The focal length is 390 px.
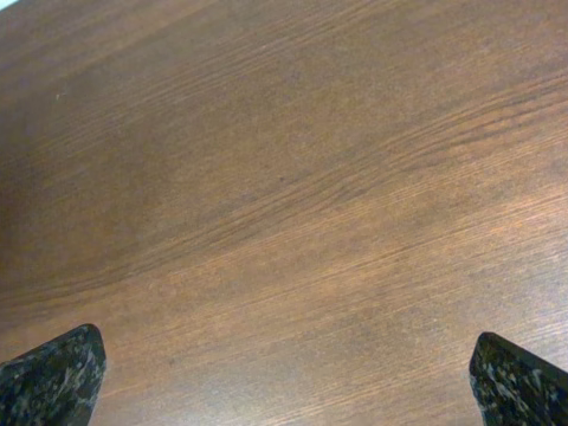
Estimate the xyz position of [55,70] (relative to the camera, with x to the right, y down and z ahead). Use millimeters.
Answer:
(-292, -182, 496)

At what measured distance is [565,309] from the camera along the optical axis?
0.30 m

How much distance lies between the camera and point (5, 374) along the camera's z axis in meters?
0.07

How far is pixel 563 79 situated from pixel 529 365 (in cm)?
35.9

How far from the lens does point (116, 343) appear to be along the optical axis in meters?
0.41

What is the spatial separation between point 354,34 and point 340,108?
8.1cm

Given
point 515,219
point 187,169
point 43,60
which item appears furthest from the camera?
point 43,60

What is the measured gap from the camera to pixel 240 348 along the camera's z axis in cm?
37.0

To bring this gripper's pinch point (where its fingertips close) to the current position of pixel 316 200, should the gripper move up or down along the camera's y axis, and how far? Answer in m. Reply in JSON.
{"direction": "up", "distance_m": 0.046}

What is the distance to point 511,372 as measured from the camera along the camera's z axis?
0.08 m

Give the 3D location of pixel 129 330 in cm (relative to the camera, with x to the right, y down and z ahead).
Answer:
(-16.2, 12.4, 40.6)

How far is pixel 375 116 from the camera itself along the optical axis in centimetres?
37.3

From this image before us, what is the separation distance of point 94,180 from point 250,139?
194 mm

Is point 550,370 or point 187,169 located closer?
point 550,370

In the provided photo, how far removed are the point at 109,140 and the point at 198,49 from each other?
0.485ft

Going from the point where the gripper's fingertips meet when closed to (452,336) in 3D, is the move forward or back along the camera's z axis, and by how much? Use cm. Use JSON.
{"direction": "forward", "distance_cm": 22.7}

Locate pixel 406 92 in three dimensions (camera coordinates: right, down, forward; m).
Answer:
(0.119, -0.117, 0.369)

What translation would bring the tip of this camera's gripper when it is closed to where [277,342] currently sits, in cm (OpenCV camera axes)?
(-0.8, 8.8, 26.7)

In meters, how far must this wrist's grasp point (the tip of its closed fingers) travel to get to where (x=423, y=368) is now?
0.28

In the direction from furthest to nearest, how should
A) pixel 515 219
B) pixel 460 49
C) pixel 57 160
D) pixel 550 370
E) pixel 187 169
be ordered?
1. pixel 57 160
2. pixel 187 169
3. pixel 460 49
4. pixel 515 219
5. pixel 550 370

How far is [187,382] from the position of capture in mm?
379

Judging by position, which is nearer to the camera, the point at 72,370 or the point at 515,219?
the point at 72,370

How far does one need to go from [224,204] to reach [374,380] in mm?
221

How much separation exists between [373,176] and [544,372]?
30.2 cm

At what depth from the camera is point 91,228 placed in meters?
0.44

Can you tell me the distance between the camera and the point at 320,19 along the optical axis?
40.7 centimetres

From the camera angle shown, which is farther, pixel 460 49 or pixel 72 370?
pixel 460 49
